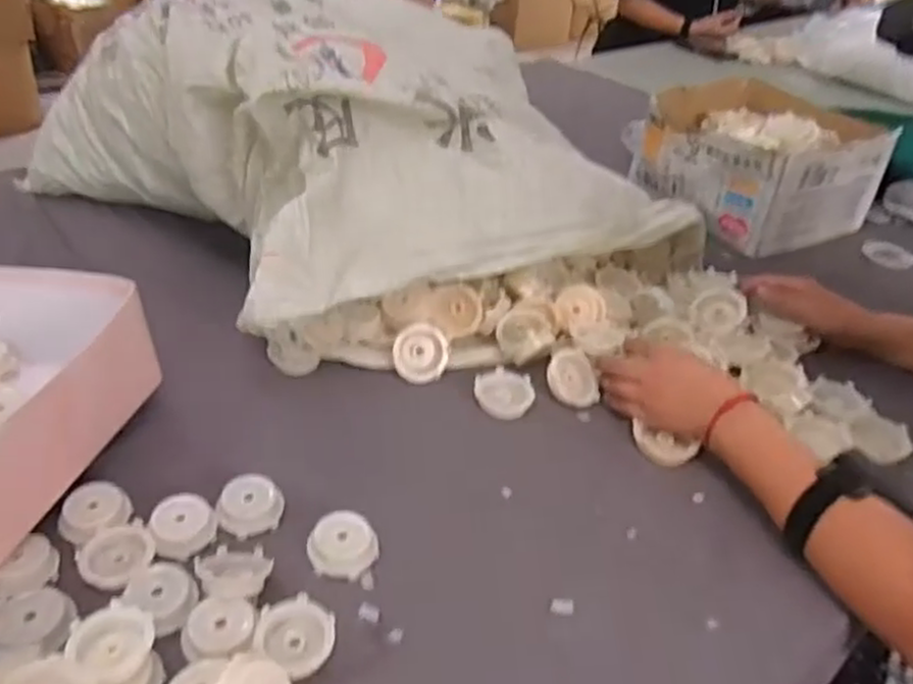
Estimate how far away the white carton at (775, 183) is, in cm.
112.6
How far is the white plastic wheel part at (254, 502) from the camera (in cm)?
61.0
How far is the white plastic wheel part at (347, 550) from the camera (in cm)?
58.2
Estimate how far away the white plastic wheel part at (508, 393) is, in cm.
74.6
